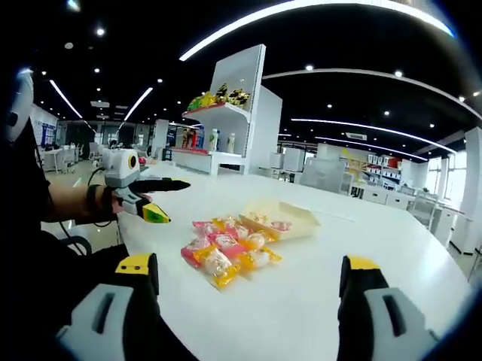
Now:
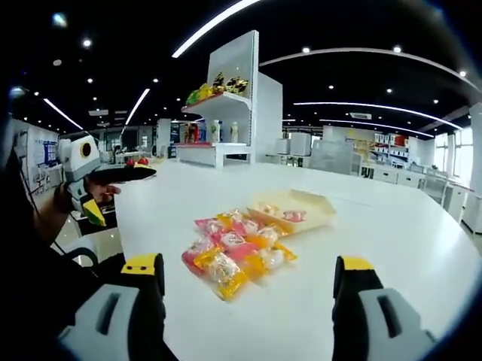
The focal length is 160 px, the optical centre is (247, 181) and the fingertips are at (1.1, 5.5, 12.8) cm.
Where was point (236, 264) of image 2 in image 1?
[228, 260]
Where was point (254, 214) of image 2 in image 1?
[246, 221]
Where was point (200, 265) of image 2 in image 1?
[198, 258]
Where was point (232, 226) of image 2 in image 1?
[225, 229]
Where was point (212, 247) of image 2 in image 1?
[208, 245]
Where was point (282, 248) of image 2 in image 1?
[269, 251]
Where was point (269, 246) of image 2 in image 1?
[257, 248]
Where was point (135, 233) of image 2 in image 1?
[136, 229]
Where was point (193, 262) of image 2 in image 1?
[191, 256]
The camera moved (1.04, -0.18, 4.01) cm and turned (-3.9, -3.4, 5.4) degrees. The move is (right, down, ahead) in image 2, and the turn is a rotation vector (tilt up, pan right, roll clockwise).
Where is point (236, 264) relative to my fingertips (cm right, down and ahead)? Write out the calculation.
In image 1: (228, 260)
Lens distortion: small
Without the rotation = (228, 260) rotated by (3.9, 3.4, -5.4) degrees = (245, 248)
Parallax in y = 248 - 264 = -16 px
Pixels from centre = 248 - 181 = 67 px
Depth = (focal length * move down - pixels from centre * move ahead) / parallax = (160 * (-0.18) - 67 * 4.01) / (-16) = (-28.8 - 268.67) / (-16) = -297.47 / (-16) = 18.6 cm
Right of the camera ~ -1.5 cm
Down from the camera ~ 10.7 cm
From the fingertips = (right, down, depth) - fingertips = (-1.5, 10.7, 18.6) - (1.1, 5.5, 12.8) = (-2.6, 5.2, 5.8) cm
Between the fingers? no
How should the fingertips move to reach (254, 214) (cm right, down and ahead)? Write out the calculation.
In image 1: (246, 221)
Lens distortion: small
Without the rotation = (246, 221) rotated by (3.9, 3.4, -5.4) degrees = (259, 209)
Parallax in x = 259 - 254 = 5 px, too small to triangulate
Depth ~ 31.3 cm
Right of the camera = (x - centre x) * depth / focal length = (254 - 247) * 31.3 / 160 = 1.4 cm
Down from the camera = (y - centre y) * depth / focal length = (214 - 181) * 31.3 / 160 = 6.5 cm
From the fingertips = (right, down, depth) - fingertips = (1.4, 6.5, 31.3) - (1.1, 5.5, 12.8) = (0.3, 1.0, 18.5) cm
Between the fingers? no
